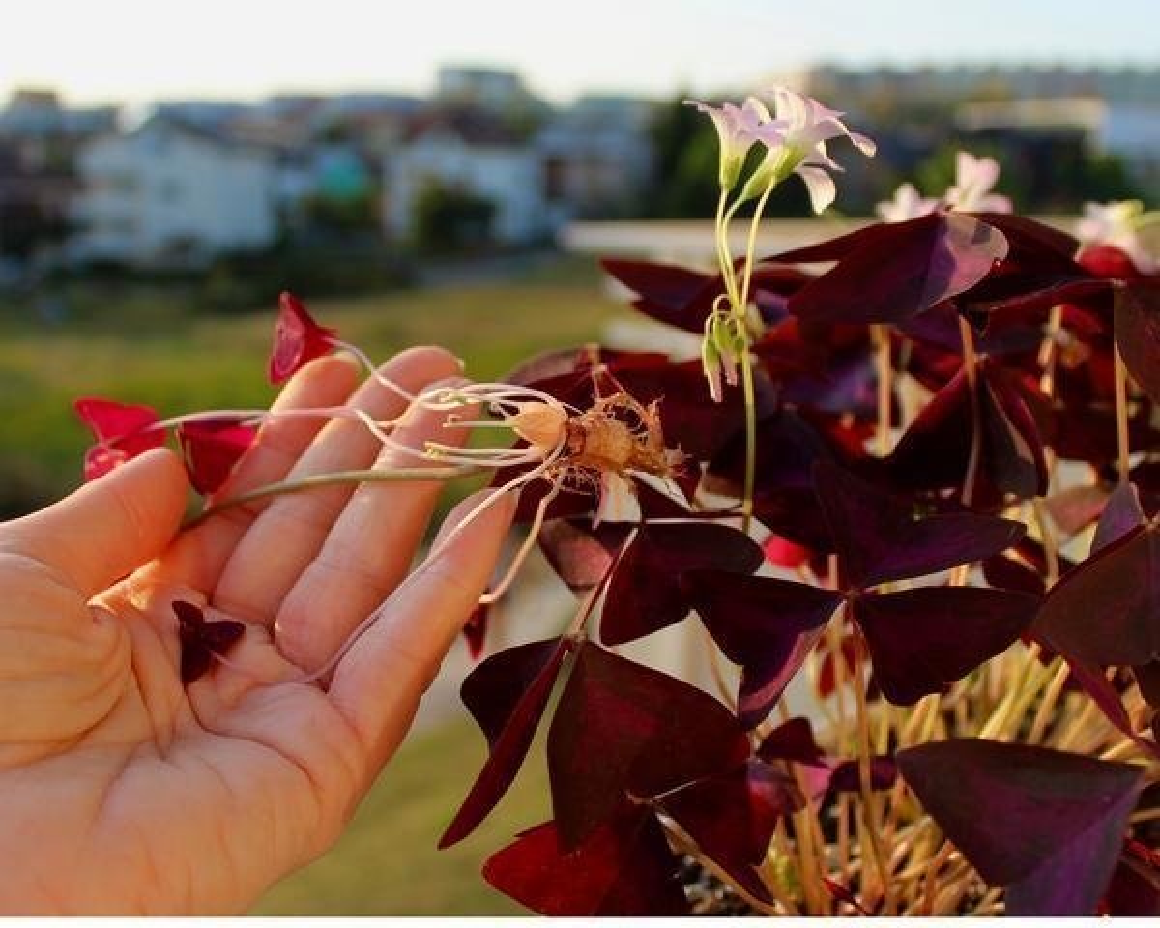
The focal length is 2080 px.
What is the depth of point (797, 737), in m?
0.490
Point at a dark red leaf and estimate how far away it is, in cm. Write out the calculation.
Location: (1027, 816)
Endpoints: (898, 754), (1116, 859)
Apparent span = sqrt((1116 - 898)^2 + (859 - 754)^2) = 242 px
Actual span: about 4.4 cm
Depth = focal length * actual span / apparent span = 2080 * 4.4 / 242 = 37.8 cm
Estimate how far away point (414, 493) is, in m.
0.525
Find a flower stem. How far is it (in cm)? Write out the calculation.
Location: (335, 482)
Endpoints: (188, 521), (486, 470)
Apparent span = sqrt((486 - 188)^2 + (521 - 470)^2) = 302 px
Actual span: about 7.0 cm
Depth = focal length * actual span / apparent span = 2080 * 7.0 / 302 = 48.2 cm
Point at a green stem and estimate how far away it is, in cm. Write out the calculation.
Location: (749, 370)
Endpoints: (745, 528), (772, 184)
Apparent span = sqrt((772 - 745)^2 + (528 - 184)^2) = 345 px
Actual span: about 7.3 cm
Depth = focal length * actual span / apparent span = 2080 * 7.3 / 345 = 44.0 cm
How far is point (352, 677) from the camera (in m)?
0.483
